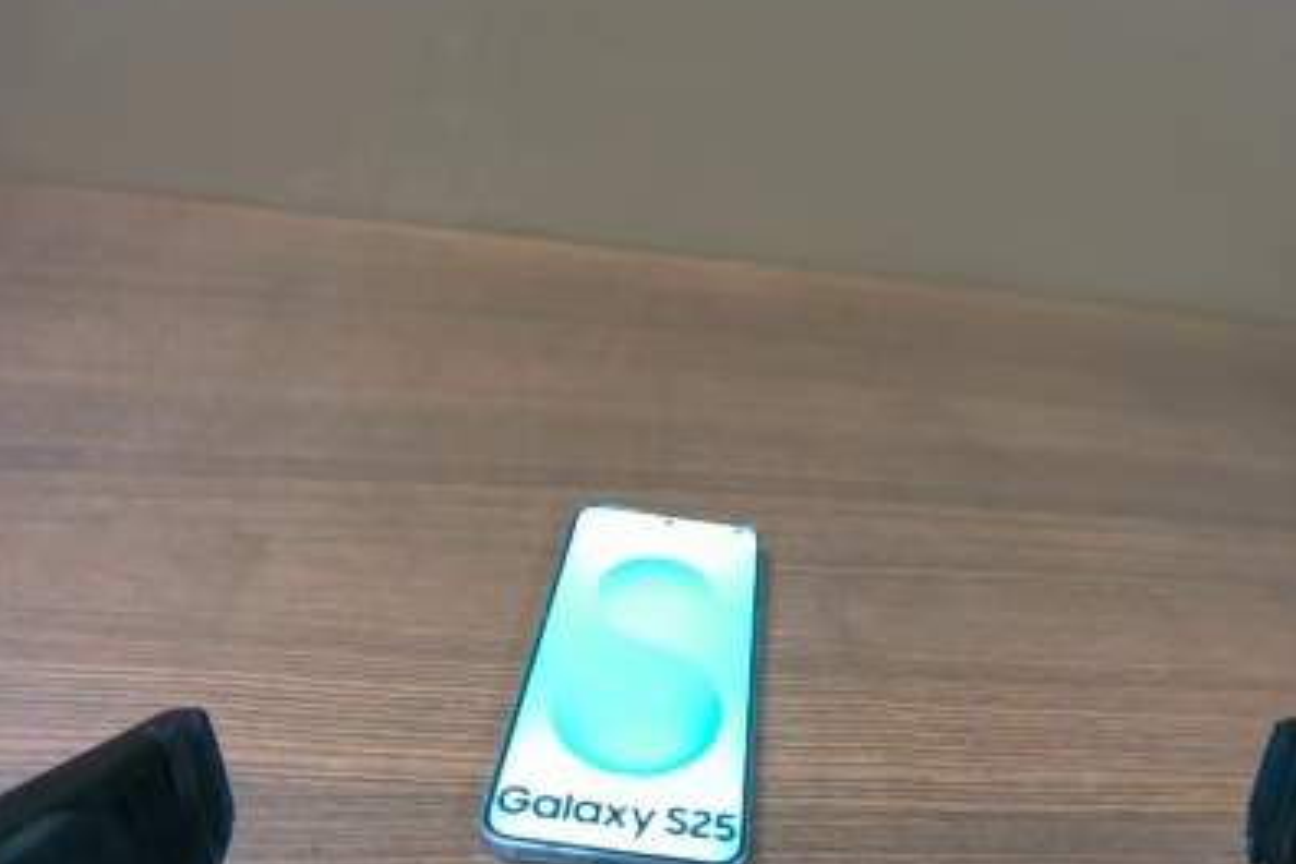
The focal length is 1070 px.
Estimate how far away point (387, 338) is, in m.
0.49
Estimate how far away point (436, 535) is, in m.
0.38
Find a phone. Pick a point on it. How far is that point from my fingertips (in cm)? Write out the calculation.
Where the fingertips would meet: at (746, 768), depth: about 9.5 cm
Phone: at (620, 777), depth: about 28.9 cm
Ahead = object depth - fingertip depth = 28.9 - 9.5 = 19.4 cm
Right of the fingertips: about -3.6 cm
Down from the fingertips: about 7.1 cm
Straight-line distance = sqrt(ahead^2 + right^2 + down^2) = sqrt(19.4^2 + (-3.6)^2 + 7.1^2) = 21.0 cm
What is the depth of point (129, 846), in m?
0.08
